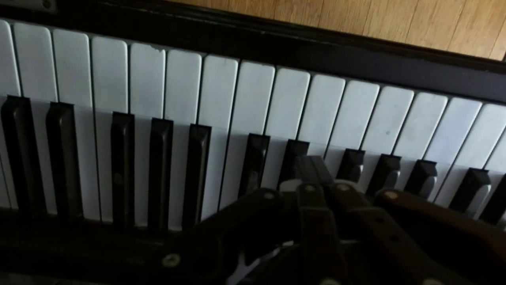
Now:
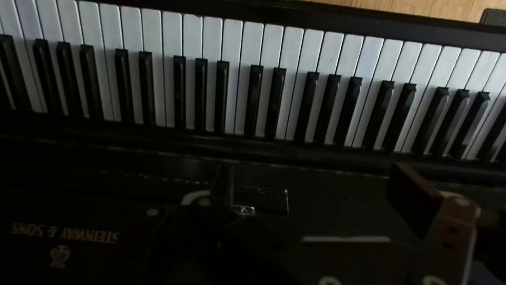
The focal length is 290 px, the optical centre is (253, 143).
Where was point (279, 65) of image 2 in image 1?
[297, 137]
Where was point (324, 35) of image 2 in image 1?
[381, 92]
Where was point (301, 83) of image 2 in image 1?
[333, 167]
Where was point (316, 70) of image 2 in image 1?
[360, 147]
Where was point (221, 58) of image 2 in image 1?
[197, 120]
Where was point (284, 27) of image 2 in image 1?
[312, 74]
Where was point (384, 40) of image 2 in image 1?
[482, 105]
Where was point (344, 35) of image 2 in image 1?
[416, 93]
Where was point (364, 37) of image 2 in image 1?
[449, 98]
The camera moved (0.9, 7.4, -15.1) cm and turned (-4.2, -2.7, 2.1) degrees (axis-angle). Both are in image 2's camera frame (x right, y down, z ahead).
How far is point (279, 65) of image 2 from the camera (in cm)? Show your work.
Same point in image 1: (297, 137)
Lens distortion: small
With the camera's turn undone = (297, 137) rotated by (4.2, 2.7, -2.1) degrees = (311, 114)
Shift in y = 114 - 65 = 49 px
Pixels from centre = 114 - 143 = -29 px
Depth = (focal length * move down - pixels from centre * move ahead) / shift = (290 * 7.4 - (-29) * (-15.1)) / 49 = (2146 - 437.9) / 49 = 1708.1 / 49 = 34.9 cm
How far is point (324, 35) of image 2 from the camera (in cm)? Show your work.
Same point in image 1: (381, 92)
Lens distortion: small
With the camera's turn undone = (381, 92) rotated by (4.2, 2.7, -2.1) degrees = (398, 63)
Shift in x = 398 - 324 = 74 px
Pixels from centre = 398 - 253 = 145 px
Depth = (focal length * move right - pixels from centre * move ahead) / shift = (290 * 0.9 - 145 * (-15.1)) / 74 = (261 - (-2189.5)) / 74 = 2450.5 / 74 = 33.1 cm
